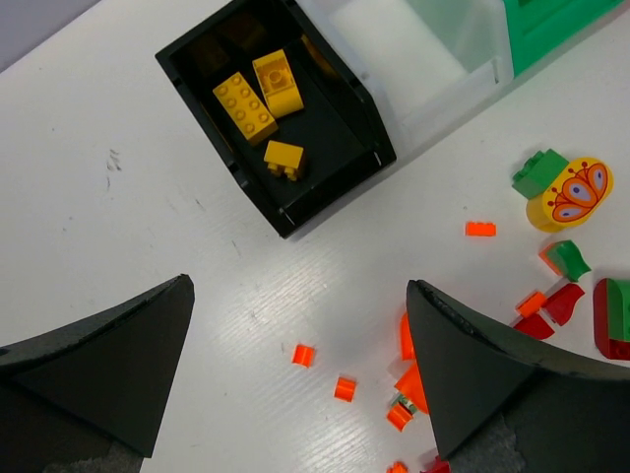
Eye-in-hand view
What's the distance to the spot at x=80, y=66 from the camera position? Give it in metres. approx. 0.415 m
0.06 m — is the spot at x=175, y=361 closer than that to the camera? no
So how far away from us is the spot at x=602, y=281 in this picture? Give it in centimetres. approx. 31.0 cm
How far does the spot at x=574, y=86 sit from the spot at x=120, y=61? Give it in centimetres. approx. 45.3 cm
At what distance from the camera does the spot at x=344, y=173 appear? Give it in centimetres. approx. 32.1 cm
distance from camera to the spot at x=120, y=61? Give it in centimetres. approx. 41.0 cm
